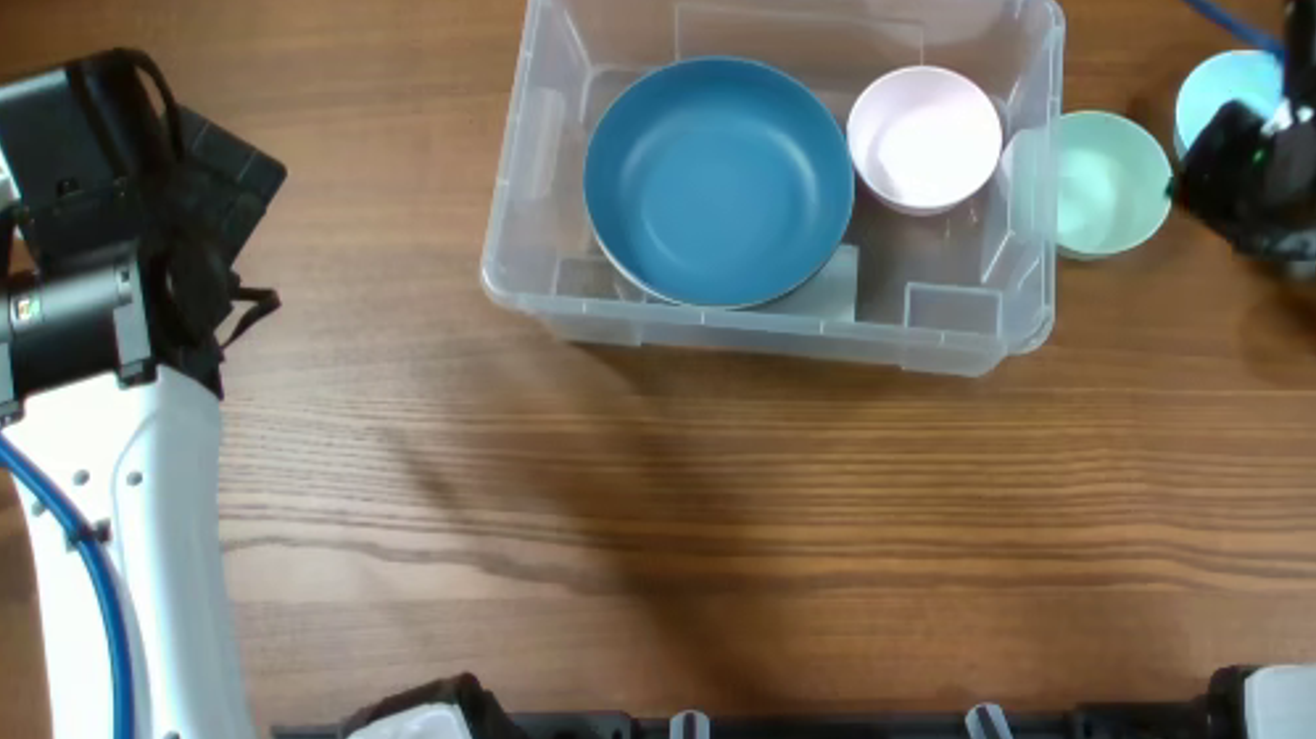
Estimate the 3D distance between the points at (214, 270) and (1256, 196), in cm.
54.2
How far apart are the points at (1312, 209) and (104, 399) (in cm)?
56.7
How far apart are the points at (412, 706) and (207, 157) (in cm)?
31.8
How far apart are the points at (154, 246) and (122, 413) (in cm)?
7.1
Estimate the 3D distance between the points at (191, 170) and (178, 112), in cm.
3.9
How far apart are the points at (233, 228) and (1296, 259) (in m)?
0.606
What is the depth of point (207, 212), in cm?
61.7
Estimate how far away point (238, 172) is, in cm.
63.9
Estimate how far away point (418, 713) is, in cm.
66.6
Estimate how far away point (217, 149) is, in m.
0.632
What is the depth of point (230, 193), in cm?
62.1
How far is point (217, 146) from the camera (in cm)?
63.2
